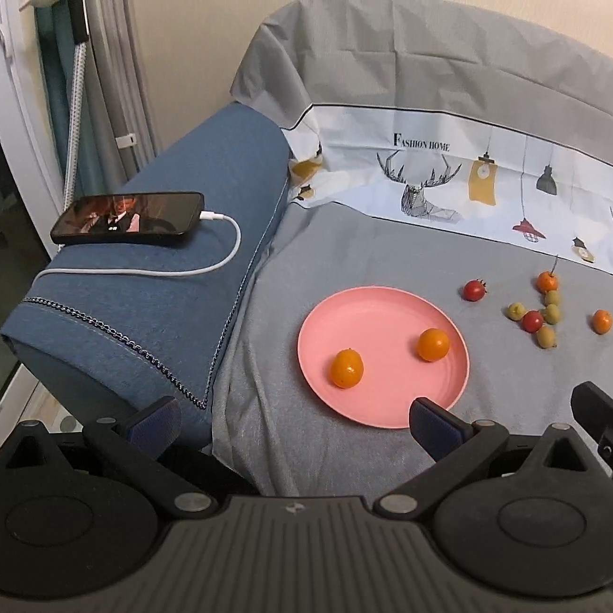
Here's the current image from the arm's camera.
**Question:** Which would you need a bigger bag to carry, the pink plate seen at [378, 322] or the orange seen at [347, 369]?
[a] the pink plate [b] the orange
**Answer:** a

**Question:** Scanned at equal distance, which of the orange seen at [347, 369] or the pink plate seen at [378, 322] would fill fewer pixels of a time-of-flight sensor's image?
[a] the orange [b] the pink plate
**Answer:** a

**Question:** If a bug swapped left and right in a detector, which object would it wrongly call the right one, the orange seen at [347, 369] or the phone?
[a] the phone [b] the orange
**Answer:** a

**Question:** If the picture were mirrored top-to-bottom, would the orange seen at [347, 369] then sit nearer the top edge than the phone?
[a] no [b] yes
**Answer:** b

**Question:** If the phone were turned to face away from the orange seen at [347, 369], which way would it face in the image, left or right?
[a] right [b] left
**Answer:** b

